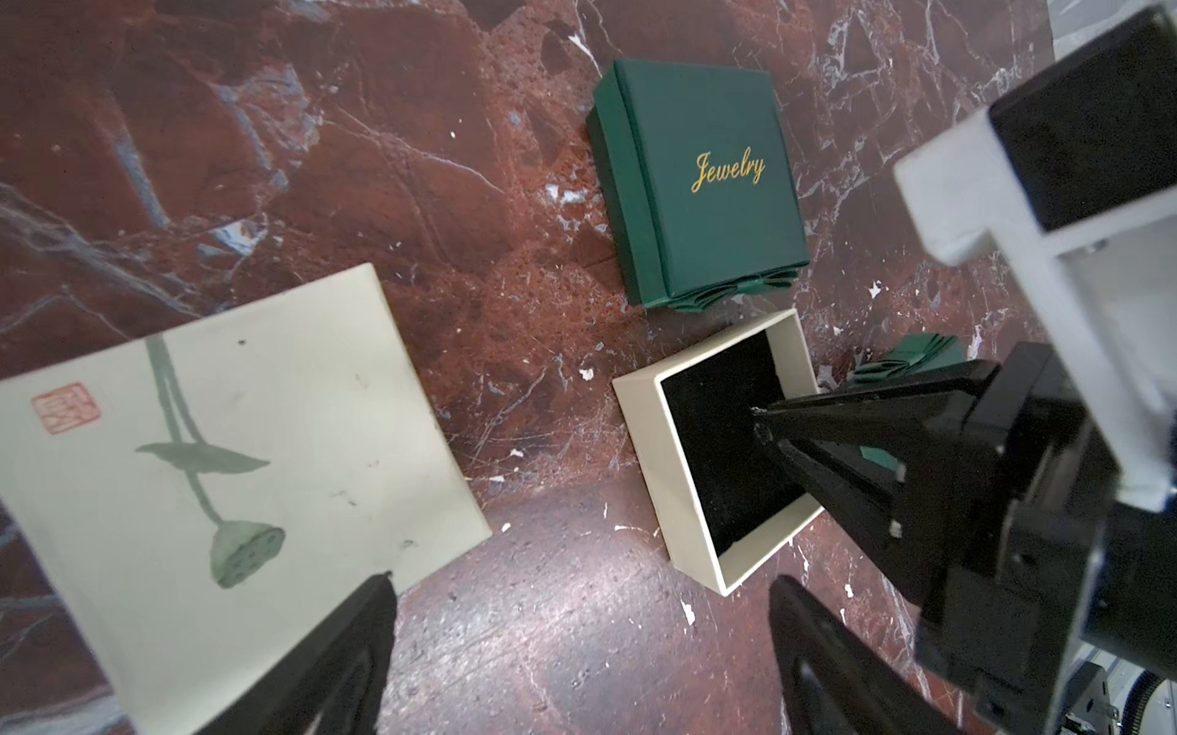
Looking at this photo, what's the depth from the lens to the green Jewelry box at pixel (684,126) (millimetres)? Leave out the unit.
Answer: 162
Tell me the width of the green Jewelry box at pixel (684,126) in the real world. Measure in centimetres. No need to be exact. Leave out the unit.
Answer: 9
